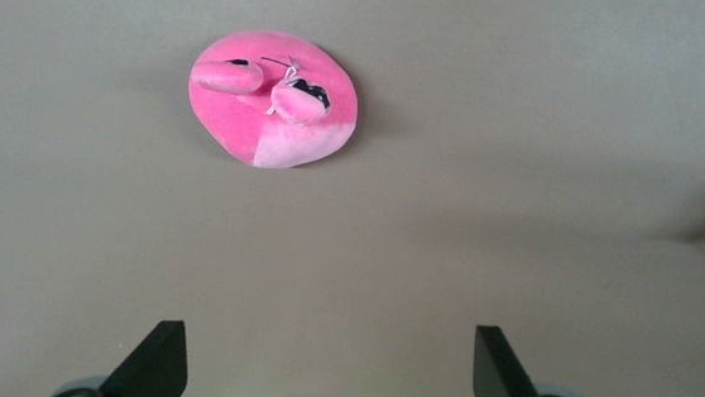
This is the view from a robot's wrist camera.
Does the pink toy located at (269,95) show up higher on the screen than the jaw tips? yes
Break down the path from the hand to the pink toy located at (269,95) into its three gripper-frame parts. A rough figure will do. left: 3 inches, up: 4 inches and forward: 13 inches
